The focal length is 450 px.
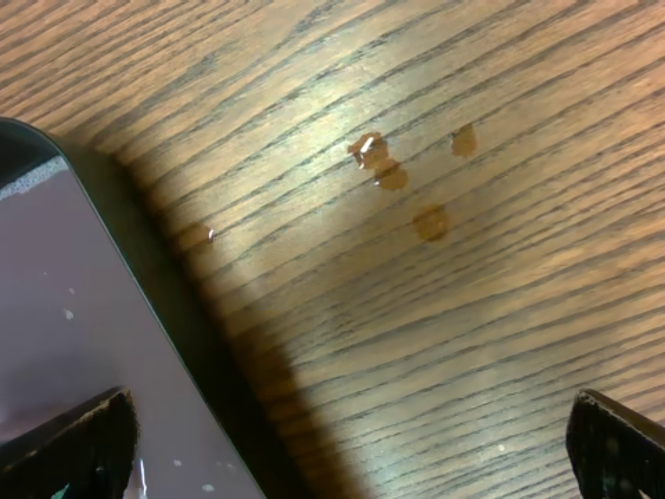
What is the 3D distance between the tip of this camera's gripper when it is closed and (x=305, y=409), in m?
0.10

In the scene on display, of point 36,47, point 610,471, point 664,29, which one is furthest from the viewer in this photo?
point 36,47

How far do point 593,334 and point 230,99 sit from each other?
0.16 metres

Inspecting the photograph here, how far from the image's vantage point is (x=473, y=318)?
0.17 metres

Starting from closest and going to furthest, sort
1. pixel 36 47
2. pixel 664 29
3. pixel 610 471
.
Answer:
pixel 610 471
pixel 664 29
pixel 36 47

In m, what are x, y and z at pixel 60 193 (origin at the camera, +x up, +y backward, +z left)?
(0.021, -0.173, 0.103)

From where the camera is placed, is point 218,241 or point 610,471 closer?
point 610,471

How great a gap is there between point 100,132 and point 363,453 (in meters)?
0.16

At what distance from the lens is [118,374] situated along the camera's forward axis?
0.18 metres

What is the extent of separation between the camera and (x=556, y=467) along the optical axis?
17.7 centimetres

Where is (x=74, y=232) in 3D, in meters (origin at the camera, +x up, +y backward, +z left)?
(0.007, -0.175, 0.099)

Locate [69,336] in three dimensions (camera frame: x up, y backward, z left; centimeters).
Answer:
(-3.5, -18.4, 10.5)

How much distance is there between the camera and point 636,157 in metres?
0.15

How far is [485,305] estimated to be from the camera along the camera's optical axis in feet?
0.55

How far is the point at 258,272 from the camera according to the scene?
6.91 inches

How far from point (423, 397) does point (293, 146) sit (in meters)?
0.11

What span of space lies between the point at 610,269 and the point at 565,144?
1.94 inches

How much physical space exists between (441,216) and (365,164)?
0.112 feet

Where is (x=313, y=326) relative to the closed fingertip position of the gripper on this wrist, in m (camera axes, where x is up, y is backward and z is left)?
(0.004, -0.082, 0.011)

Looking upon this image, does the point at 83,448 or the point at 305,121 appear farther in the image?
the point at 305,121

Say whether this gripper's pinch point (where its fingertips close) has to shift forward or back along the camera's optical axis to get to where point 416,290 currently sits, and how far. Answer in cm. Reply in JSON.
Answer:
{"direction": "forward", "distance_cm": 7.6}

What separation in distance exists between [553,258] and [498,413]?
0.07 m

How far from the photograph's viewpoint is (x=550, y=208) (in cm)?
16.0

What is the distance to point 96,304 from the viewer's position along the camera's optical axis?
0.592 ft

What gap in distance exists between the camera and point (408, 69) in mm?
157

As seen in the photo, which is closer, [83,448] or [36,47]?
[83,448]

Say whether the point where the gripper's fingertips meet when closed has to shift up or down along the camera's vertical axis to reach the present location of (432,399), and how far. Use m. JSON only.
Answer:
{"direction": "down", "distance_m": 0.025}
